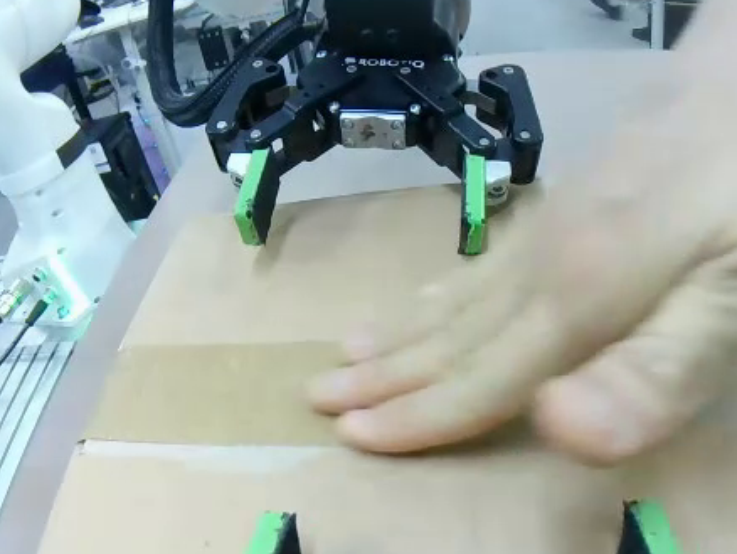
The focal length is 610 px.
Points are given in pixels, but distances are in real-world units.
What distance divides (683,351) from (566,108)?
481mm

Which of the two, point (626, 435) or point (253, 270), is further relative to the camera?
point (253, 270)

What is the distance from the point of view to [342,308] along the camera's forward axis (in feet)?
0.83

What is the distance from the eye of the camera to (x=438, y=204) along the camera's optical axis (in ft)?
1.01

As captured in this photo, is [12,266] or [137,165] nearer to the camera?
[12,266]

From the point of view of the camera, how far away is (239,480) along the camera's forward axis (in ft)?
0.58

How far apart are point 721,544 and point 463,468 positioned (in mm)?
76

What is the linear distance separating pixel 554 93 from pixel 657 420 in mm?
527

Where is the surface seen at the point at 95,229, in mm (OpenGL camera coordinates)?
(-347, 65, -730)

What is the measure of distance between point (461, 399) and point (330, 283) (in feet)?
0.36

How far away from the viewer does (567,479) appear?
0.15m

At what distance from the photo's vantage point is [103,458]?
19.5 centimetres

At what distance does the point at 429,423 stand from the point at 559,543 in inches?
2.04

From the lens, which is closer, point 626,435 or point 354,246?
point 626,435

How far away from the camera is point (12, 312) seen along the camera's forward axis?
727 millimetres

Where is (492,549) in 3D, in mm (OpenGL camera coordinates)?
(30, -68, -140)

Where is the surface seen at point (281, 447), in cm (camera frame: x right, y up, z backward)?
(-2.8, -5.3, -18.7)

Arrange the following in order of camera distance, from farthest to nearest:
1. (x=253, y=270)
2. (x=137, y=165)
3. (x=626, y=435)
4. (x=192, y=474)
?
(x=137, y=165)
(x=253, y=270)
(x=192, y=474)
(x=626, y=435)

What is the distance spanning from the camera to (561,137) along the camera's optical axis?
50.6 centimetres

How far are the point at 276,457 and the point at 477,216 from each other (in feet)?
0.42

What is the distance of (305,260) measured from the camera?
0.915ft

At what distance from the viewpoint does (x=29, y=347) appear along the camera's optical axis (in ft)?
2.49

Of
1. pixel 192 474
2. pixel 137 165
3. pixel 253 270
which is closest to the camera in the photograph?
pixel 192 474
